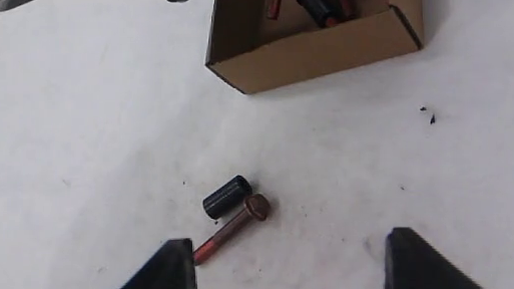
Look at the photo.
Teleop here, how wide is the loose sleeve at column 225, row 196 so I can set the jaws?
1.8 cm
What size is the loose sleeve at column 225, row 196 along its longest edge?
3.6 cm or so.
What distance is the loose sleeve at column 225, row 196 from the camera at?
The depth is 34.3 cm.
